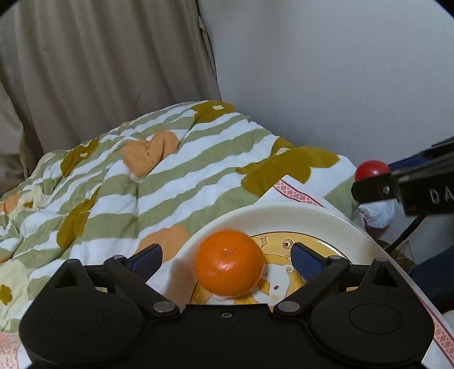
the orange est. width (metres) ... 0.06
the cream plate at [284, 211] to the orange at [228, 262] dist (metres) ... 0.08
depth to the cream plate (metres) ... 0.20
